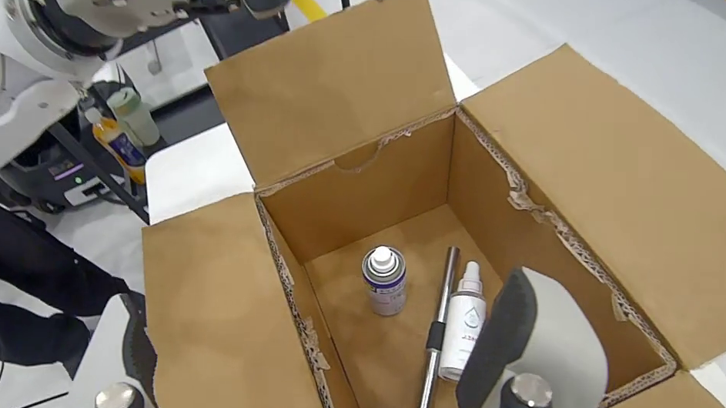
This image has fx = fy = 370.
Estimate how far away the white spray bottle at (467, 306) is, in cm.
41.9
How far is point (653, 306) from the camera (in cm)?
25.4
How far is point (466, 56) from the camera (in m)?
1.63
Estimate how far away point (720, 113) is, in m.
1.24
